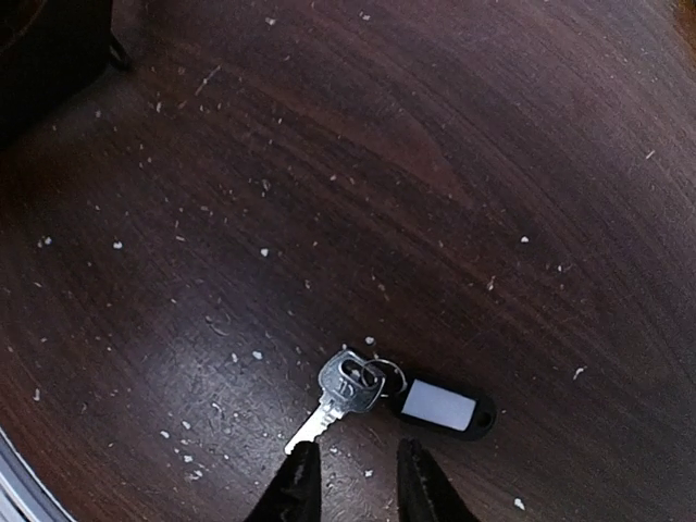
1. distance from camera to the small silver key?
Close to 5.5 inches.
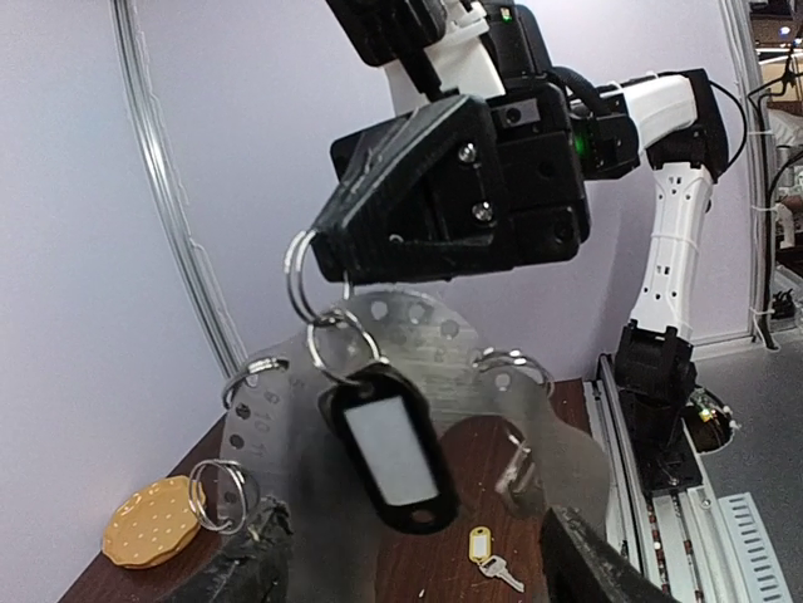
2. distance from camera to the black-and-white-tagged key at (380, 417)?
Close to 3.3 inches.
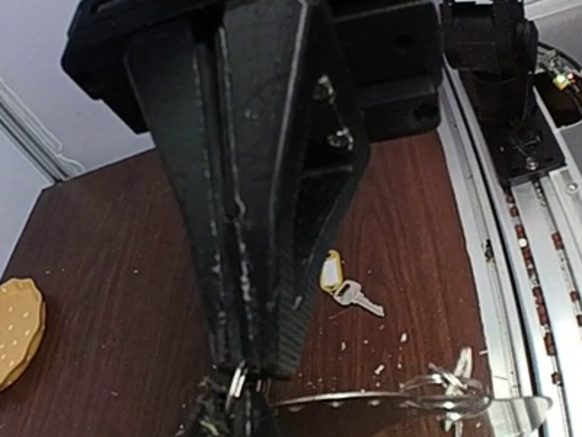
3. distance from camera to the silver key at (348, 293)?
Close to 16.7 inches.
